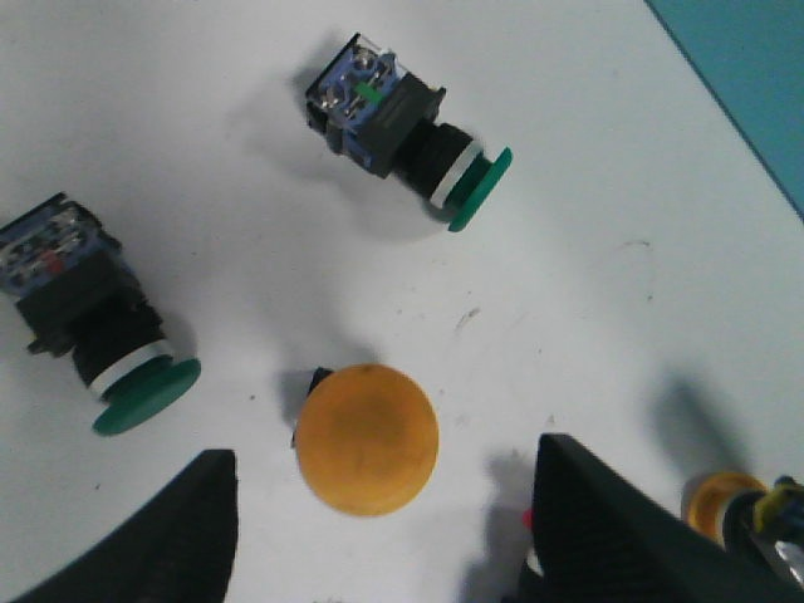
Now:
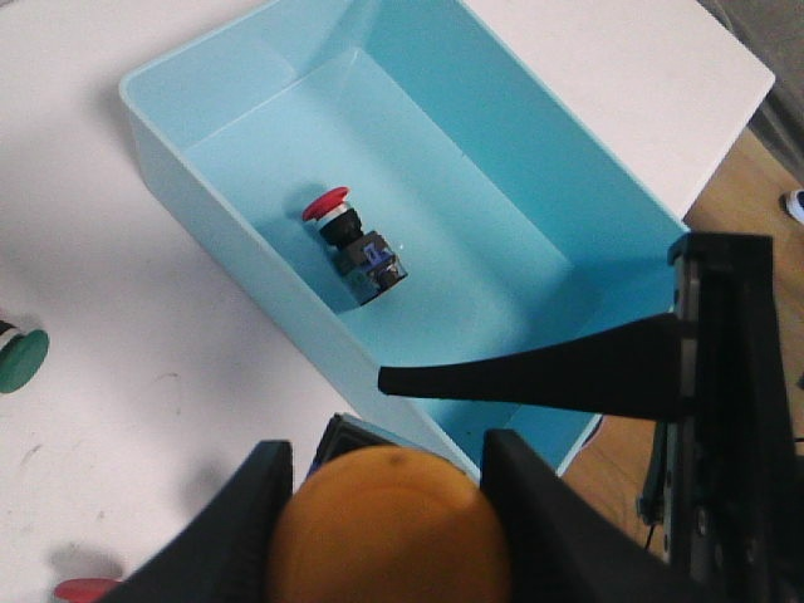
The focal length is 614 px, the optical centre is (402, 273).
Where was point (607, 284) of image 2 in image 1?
out of view
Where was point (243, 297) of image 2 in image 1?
[739, 142]
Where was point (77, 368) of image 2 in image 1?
[523, 214]
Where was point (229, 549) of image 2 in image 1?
on the gripper
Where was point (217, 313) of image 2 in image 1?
[704, 162]
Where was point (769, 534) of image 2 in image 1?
moved
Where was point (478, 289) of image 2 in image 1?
out of view
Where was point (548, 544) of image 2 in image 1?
on the gripper
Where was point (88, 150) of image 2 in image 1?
out of view
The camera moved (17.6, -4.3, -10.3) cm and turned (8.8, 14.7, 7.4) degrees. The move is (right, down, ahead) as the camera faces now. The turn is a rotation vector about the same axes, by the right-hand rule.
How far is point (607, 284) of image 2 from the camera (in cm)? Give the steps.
Same point in image 1: out of view, so can't triangulate
Depth by eye: about 48.5 cm
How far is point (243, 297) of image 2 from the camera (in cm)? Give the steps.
Same point in image 1: (739, 142)
Lens distortion: small
With the camera's turn undone = (739, 142) rotated by (-8.8, -14.7, -7.4) degrees = (540, 218)
Shift in x = 540 - 243 = 297 px
Pixels from centre = 540 - 402 = 138 px
Depth = (focal length * move right - pixels from centre * move ahead) / shift = (614 * 17.6 - 138 * (-10.3)) / 297 = (10806.4 - (-1421.4)) / 297 = 12227.8 / 297 = 41.2 cm
